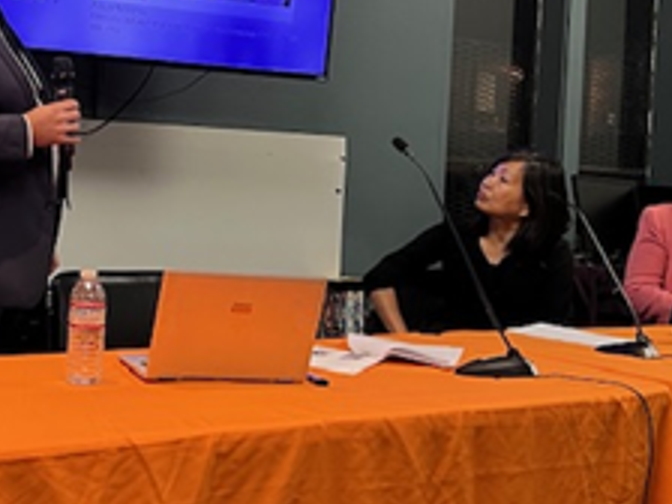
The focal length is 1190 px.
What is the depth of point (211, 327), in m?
1.670
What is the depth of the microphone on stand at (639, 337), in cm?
228.3
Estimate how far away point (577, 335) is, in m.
2.539
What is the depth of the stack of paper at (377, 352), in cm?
204.5
